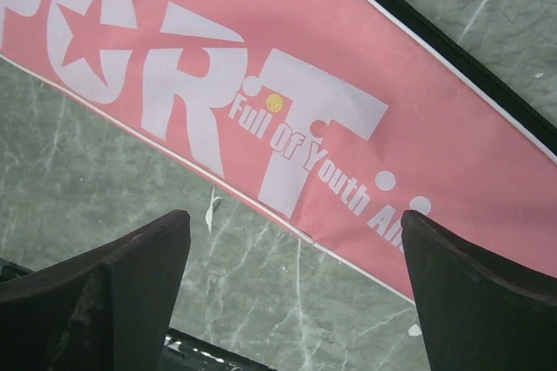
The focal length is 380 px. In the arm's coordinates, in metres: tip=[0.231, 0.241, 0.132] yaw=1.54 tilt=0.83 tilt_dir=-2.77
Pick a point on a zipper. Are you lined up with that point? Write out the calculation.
Zipper: at (499, 91)
Going straight down, the gripper lands at: (356, 184)
Offset right in the image ≈ 0.075 m
Offset up in the image ≈ 0.054 m
Image right, in the arm's axes = (cos(yaw), sin(yaw)) = (cos(1.54), sin(1.54)) = (0.031, 1.000)
Image up, in the arm's axes = (-sin(yaw), cos(yaw)) = (-1.000, 0.031)
Move = offset right × image right + offset up × image up = 0.075 × (0.031, 1.000) + 0.054 × (-1.000, 0.031) = (-0.052, 0.077) m
Goal = tip + move = (0.231, 0.241) + (-0.052, 0.077) = (0.179, 0.318) m
Distance to move = √((-0.052)² + 0.077²) = 0.093 m
Lined up (within 0.02 m)? 0.093 ≥ 0.02, so no
